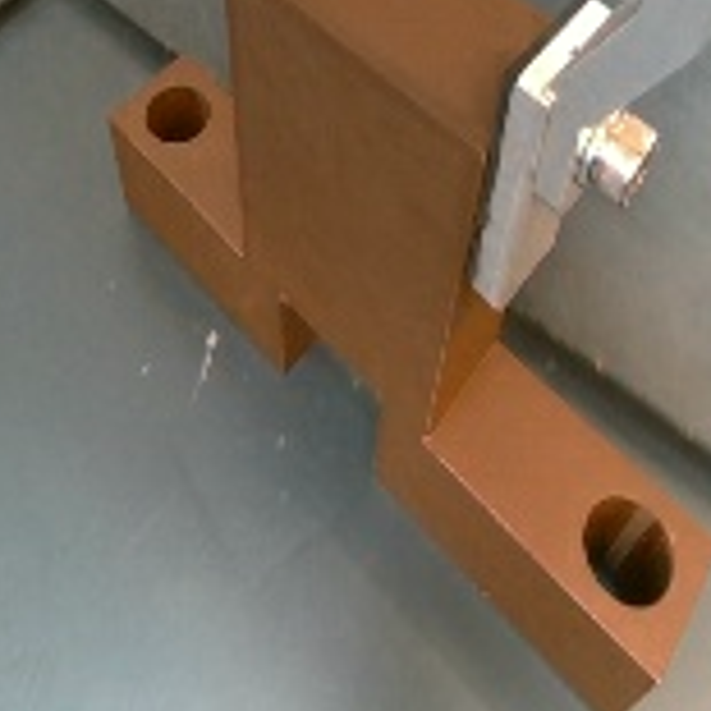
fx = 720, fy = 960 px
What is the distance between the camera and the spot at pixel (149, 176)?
22.1 cm, roughly.
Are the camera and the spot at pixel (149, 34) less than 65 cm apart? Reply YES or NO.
YES
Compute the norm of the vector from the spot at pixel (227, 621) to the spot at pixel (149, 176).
Around 10.5 cm.
